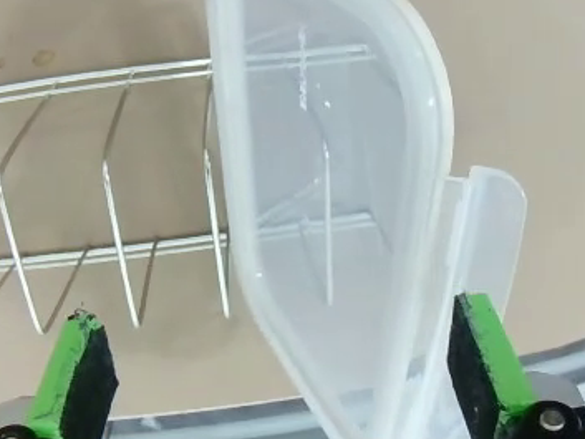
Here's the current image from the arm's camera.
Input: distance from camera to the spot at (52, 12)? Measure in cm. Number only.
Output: 25.1
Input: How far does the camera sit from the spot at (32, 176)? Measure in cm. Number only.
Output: 28.2
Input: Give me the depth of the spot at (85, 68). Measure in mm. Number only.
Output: 265
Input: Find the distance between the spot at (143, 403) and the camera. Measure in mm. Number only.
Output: 352
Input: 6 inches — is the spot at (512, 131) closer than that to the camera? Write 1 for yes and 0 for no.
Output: 0
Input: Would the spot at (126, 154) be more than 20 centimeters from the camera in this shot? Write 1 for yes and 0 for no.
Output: 1
